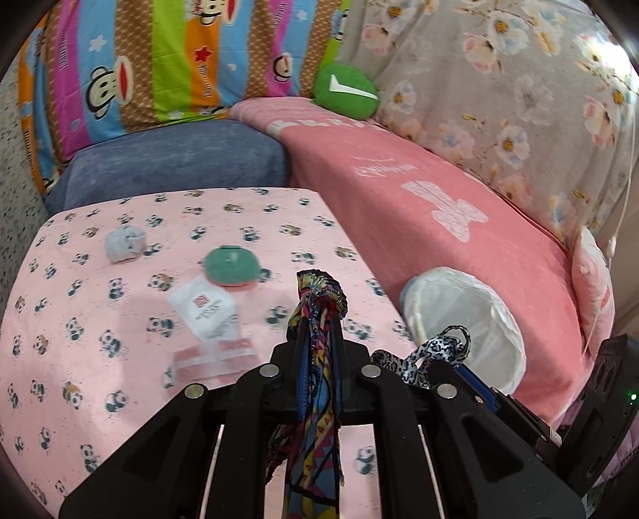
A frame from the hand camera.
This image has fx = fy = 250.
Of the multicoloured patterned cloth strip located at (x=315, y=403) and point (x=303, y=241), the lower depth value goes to the multicoloured patterned cloth strip located at (x=315, y=403).
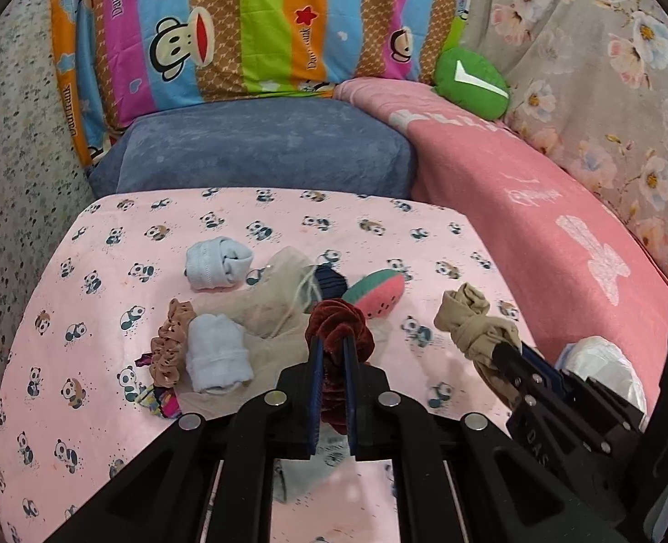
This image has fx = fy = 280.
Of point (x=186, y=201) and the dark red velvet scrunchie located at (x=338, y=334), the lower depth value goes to the dark red velvet scrunchie located at (x=338, y=334).
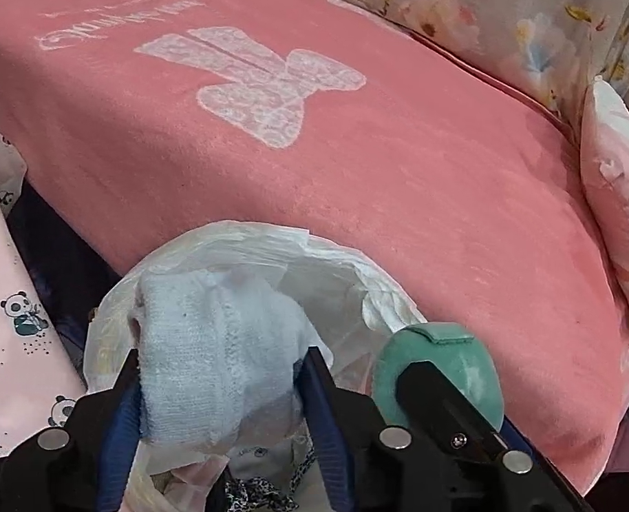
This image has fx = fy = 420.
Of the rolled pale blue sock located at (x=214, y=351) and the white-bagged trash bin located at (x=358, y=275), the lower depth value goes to the rolled pale blue sock.
